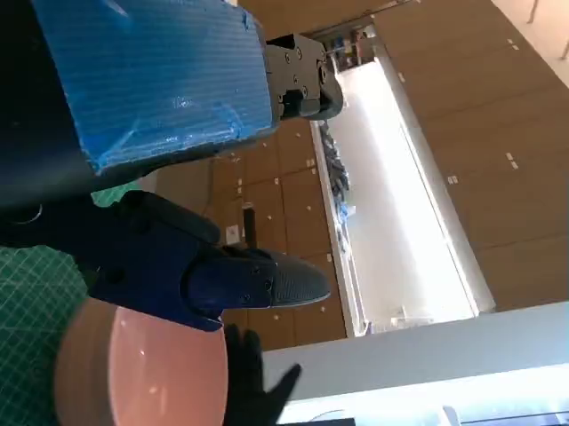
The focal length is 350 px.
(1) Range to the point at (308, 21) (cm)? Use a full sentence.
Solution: The z-distance from the camera to the point at (308, 21) is 326.7 centimeters.
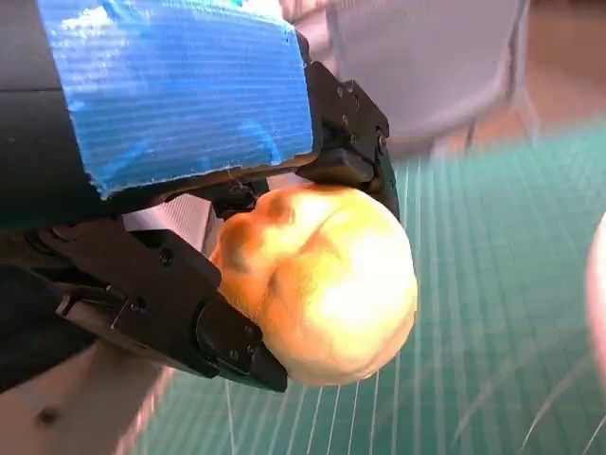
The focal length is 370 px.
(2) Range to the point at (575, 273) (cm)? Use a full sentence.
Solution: The z-distance from the camera to the point at (575, 273) is 18.6 centimeters.
